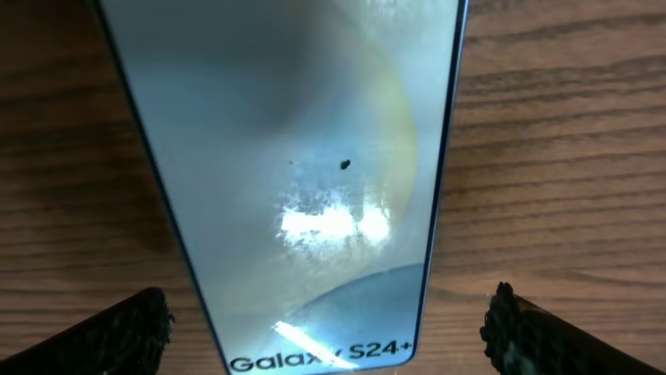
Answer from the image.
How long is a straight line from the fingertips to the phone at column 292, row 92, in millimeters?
59
